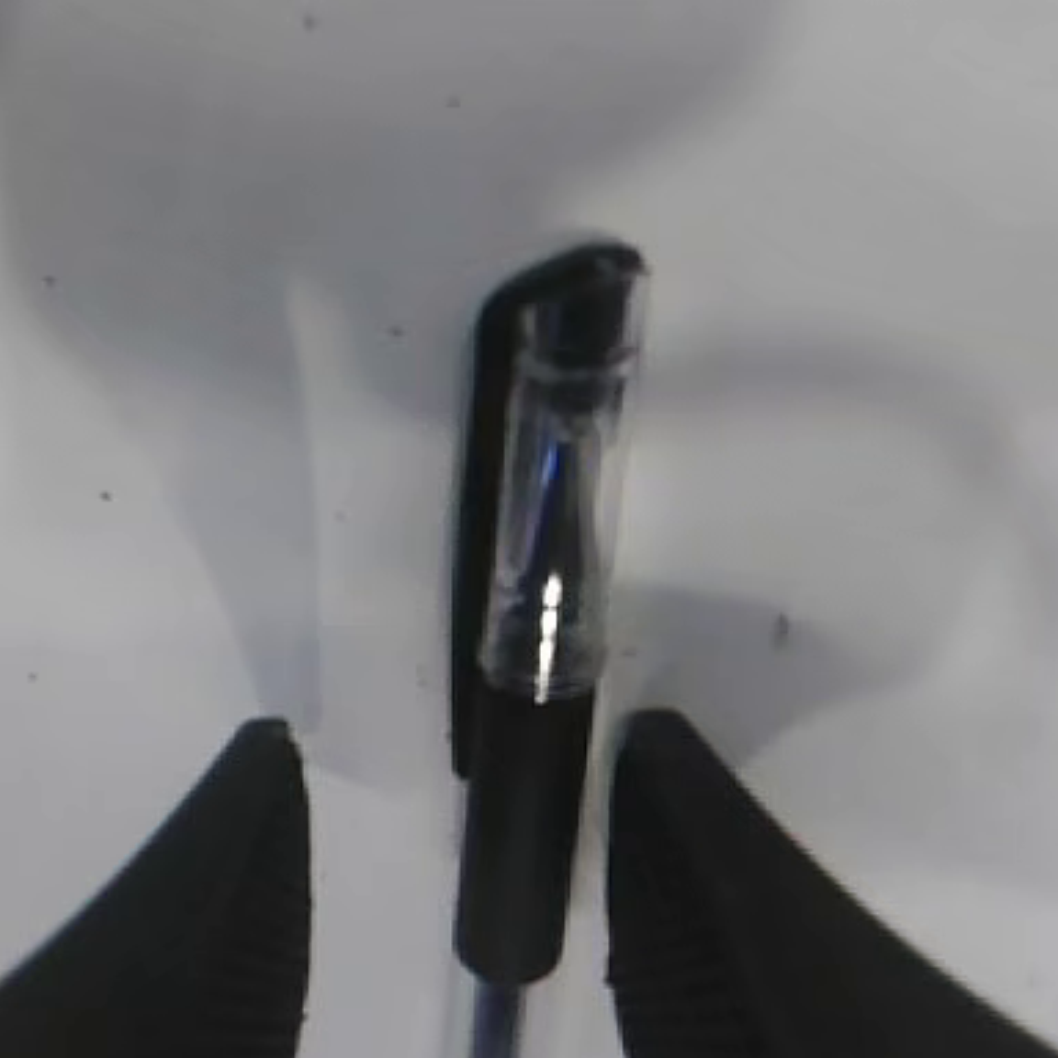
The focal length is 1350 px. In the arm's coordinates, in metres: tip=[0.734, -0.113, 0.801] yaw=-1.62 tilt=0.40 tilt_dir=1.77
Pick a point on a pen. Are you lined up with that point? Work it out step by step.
Pen: at (544, 579)
Spot straight below the gripper: (452, 753)
Error right in the picture: about 0.009 m
Error up in the picture: about 0.023 m
Picture right, in the arm's axes = (cos(yaw), sin(yaw)) = (cos(-1.62), sin(-1.62)) = (-0.049, -0.999)
Picture up, in the arm's axes = (-sin(yaw), cos(yaw)) = (0.999, -0.049)
Move = error right * picture right + error up * picture up = 0.009 * (-0.049, -0.999) + 0.023 * (0.999, -0.049) = (0.023, -0.010) m
New position = tip + move = (0.734, -0.113) + (0.023, -0.010) = (0.757, -0.123) m
Distance to move = sqrt(0.023^2 + (-0.010)^2) = 0.025 m
Lined up (within 0.02 m)? 0.025 >= 0.02, so no
